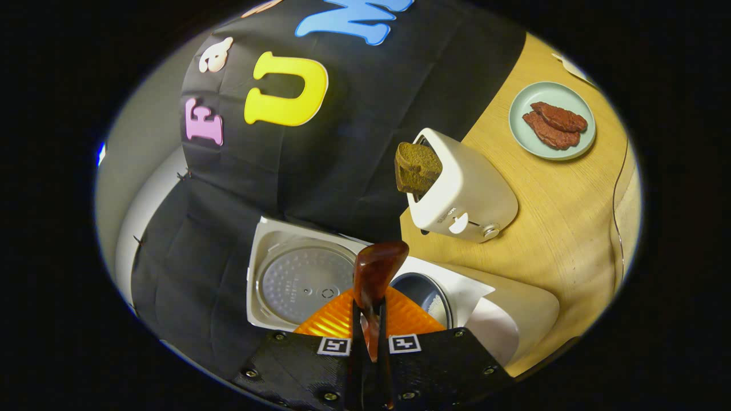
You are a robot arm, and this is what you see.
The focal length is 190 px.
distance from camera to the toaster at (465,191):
21.4 cm.
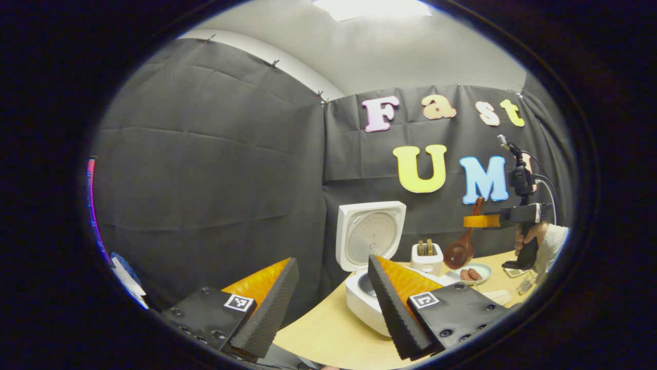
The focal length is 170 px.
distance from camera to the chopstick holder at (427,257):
52.6 cm.
